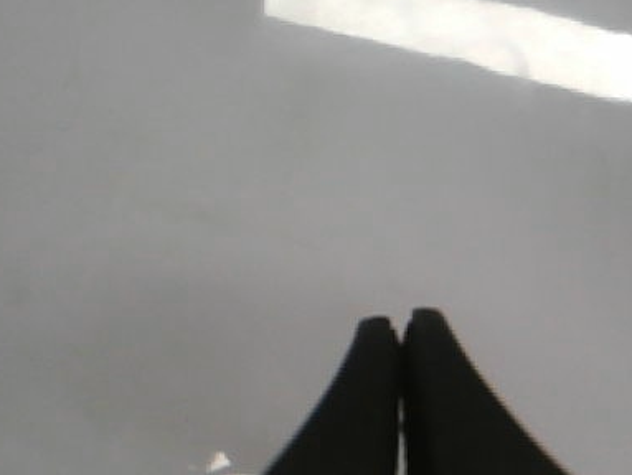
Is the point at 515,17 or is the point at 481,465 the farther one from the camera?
the point at 515,17
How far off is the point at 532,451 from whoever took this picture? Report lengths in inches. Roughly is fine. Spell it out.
three inches
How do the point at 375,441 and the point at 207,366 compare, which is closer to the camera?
the point at 375,441
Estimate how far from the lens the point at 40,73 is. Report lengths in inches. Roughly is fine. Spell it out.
eight inches
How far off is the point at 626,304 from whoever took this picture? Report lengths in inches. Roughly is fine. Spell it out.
eight inches
